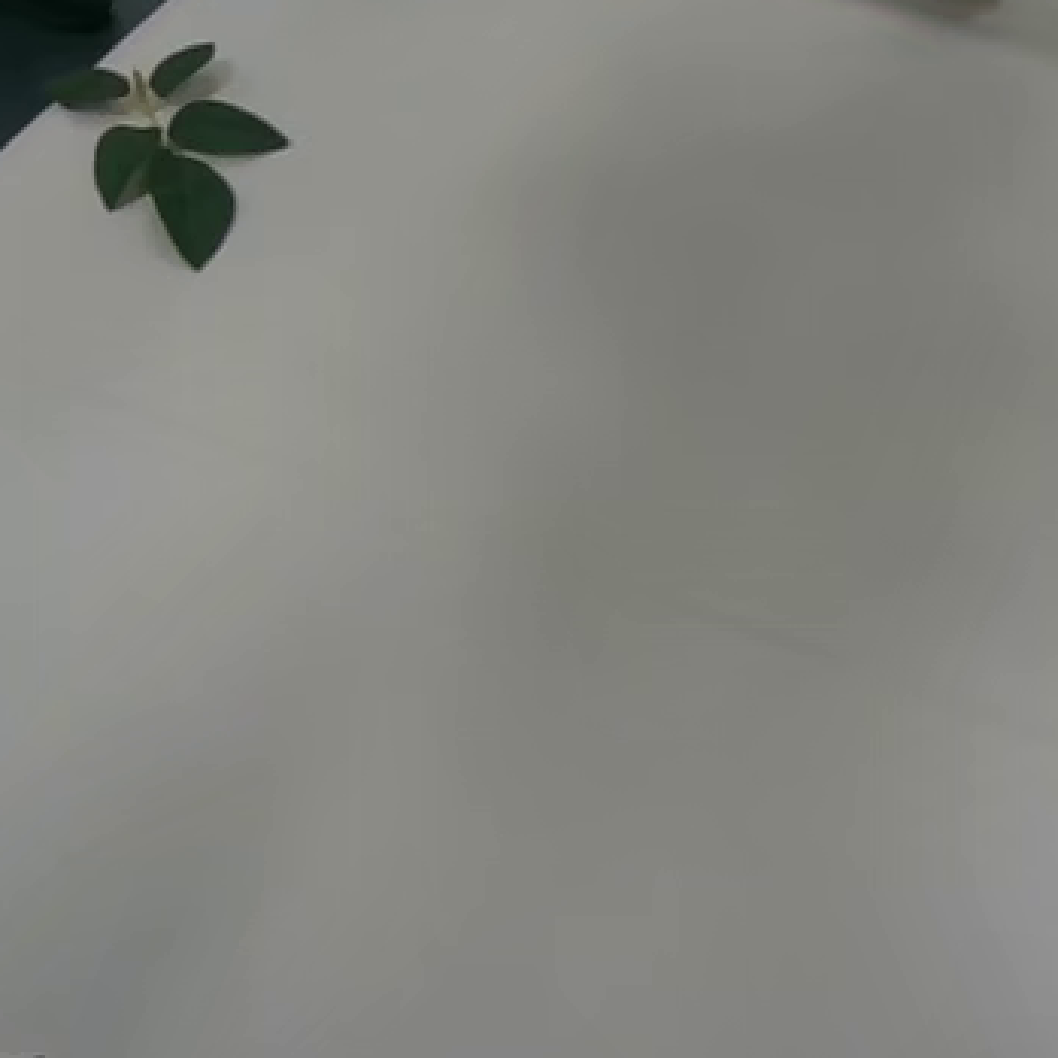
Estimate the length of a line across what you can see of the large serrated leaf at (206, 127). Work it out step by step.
Actual span ≈ 4.9 cm
Edges: (171, 127), (271, 127)
Span in pixels = 271 − 171 = 100 px
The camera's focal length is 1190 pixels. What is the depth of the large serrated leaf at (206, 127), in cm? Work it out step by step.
Depth = focal length × actual span / span in pixels = 1190 × 4.9 / 100 = 58.3 cm
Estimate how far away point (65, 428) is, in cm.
48.5
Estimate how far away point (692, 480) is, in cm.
50.4
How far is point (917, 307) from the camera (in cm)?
58.3
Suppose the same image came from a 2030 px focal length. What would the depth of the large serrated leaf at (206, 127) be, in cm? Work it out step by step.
Depth = focal length × actual span / span in pixels = 2030 × 4.9 / 100 = 99.5 cm
